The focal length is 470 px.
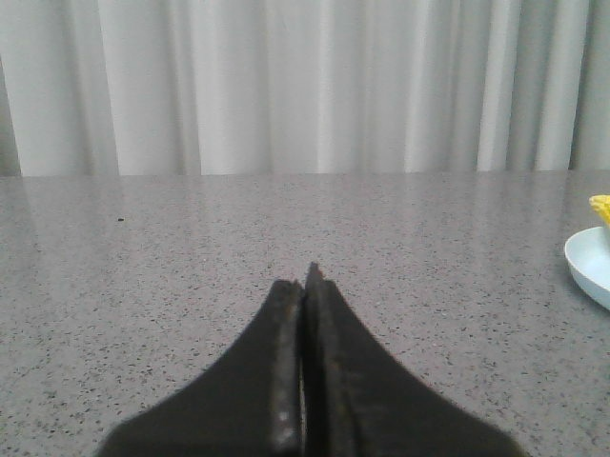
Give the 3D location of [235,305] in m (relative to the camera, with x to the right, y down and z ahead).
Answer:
(-0.050, 0.070, 0.337)

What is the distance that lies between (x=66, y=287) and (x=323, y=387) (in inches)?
13.92

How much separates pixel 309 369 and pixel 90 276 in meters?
0.347

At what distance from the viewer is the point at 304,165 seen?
72.1 centimetres

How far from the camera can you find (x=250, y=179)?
693 millimetres

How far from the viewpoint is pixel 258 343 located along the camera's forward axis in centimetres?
8.2

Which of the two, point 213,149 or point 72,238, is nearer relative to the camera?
point 72,238

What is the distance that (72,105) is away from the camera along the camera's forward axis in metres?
0.709

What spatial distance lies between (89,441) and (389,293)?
0.697ft

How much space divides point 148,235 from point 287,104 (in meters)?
0.316

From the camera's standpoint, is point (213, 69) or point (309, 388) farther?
point (213, 69)

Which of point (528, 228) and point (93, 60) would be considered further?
point (93, 60)

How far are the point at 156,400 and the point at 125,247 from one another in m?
0.235

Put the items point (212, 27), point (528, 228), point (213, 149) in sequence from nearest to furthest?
point (528, 228) < point (212, 27) < point (213, 149)

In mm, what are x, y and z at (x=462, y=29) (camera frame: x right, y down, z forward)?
(221, -251, 664)

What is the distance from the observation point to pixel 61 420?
0.234 meters

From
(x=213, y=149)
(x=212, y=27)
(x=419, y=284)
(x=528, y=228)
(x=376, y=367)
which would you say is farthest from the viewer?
(x=213, y=149)

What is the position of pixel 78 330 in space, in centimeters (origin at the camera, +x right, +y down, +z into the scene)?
(-15.0, 8.2, 31.1)

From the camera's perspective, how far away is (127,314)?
330 millimetres

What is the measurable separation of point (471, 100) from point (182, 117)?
433mm

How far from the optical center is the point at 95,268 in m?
0.406

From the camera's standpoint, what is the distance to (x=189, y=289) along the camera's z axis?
1.184 ft

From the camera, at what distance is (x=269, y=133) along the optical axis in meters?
0.715
